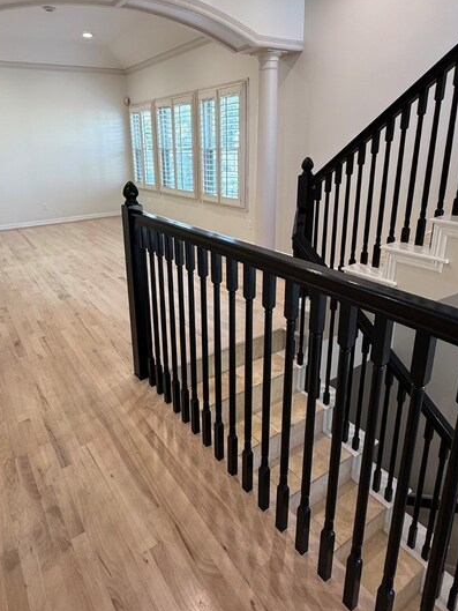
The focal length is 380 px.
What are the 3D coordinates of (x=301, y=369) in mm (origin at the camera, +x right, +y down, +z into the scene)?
(464, 392, 2656)

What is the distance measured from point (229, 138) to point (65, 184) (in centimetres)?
368

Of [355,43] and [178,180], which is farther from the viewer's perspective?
[178,180]

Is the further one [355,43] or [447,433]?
[355,43]

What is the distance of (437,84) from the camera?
2.06 m

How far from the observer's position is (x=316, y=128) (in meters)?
3.74

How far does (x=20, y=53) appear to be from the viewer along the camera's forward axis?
17.7 feet

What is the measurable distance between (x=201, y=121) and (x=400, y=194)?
3.21 meters

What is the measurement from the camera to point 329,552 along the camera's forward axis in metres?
1.41

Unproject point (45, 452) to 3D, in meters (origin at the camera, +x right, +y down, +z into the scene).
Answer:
(-0.90, 0.69, 1.86)

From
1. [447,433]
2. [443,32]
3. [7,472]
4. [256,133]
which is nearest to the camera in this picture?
[7,472]

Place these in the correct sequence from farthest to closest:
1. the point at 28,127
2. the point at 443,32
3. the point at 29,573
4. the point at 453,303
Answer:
the point at 28,127, the point at 453,303, the point at 443,32, the point at 29,573

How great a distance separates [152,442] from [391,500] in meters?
1.54

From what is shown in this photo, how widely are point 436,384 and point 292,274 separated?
3.28 m

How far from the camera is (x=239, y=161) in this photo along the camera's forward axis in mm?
4783

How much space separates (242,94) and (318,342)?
4241 millimetres

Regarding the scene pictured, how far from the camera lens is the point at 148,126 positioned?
6.44 meters

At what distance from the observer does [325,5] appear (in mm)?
3288

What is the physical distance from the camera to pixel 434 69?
206cm

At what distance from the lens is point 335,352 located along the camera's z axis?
3370 mm

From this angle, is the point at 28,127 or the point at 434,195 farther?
the point at 28,127

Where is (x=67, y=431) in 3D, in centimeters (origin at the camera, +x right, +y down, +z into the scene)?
(-85, 63, 198)

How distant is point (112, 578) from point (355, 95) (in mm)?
3820
